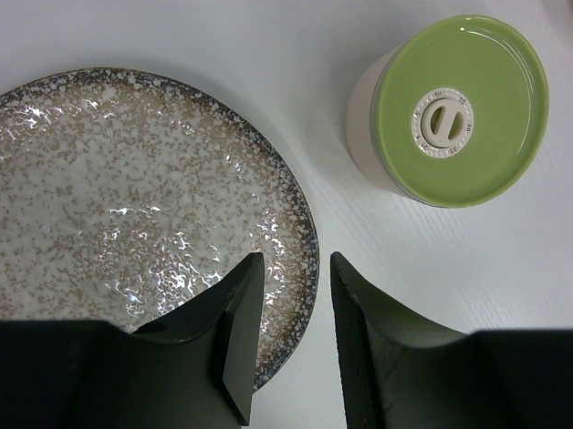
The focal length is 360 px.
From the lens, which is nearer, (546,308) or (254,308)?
(254,308)

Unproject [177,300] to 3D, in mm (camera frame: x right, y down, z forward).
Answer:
(-85, 67, 277)

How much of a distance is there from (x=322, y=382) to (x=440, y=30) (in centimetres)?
28.7

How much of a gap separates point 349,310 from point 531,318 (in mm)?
342

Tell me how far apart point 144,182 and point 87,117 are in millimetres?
56

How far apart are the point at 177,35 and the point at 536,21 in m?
0.282

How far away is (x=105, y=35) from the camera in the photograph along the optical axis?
0.241 metres

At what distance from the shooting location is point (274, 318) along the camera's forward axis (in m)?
0.286

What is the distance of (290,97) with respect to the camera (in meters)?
0.266

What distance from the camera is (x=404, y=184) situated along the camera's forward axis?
0.218 meters

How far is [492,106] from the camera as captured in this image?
0.220m

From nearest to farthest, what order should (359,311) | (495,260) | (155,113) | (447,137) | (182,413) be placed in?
(182,413) < (359,311) < (447,137) < (155,113) < (495,260)

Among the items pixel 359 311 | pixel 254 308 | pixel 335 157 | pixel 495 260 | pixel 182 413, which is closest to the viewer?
pixel 182 413

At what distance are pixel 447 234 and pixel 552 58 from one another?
0.555 ft

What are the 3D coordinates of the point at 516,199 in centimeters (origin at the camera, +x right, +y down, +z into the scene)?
(20.5, -1.4, 31.1)

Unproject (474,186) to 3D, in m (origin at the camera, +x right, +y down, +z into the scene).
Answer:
(0.122, -0.018, 0.229)

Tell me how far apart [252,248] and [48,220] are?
0.476ft

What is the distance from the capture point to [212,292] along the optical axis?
100 millimetres

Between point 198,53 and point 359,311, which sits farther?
point 198,53

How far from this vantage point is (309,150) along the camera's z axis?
0.906ft

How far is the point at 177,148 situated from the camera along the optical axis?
0.254 metres

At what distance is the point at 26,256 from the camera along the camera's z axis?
25.4 cm
